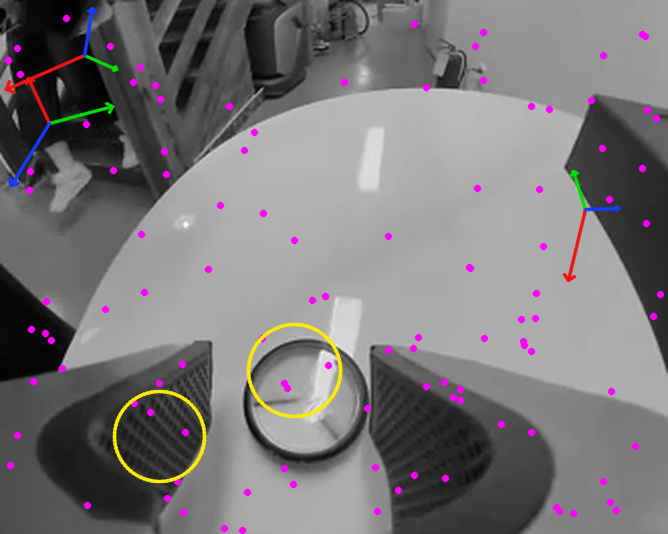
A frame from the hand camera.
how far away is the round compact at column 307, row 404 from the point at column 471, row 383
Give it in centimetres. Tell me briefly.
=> Roughly 6.5 cm in a straight line.
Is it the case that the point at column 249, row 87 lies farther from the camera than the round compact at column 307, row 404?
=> yes
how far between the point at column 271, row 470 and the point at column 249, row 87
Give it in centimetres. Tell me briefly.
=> Looks like 216.3 cm.
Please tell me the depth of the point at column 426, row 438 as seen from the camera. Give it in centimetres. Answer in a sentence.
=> I'd estimate 8.5 cm.
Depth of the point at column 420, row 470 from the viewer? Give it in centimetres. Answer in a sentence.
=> I'd say 8.8 cm.
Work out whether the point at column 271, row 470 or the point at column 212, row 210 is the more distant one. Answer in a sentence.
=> The point at column 212, row 210 is deeper.
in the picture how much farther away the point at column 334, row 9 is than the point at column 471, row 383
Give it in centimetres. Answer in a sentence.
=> The gap is 276.4 cm.
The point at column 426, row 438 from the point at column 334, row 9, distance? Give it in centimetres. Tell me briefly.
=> Looks like 416.2 cm.
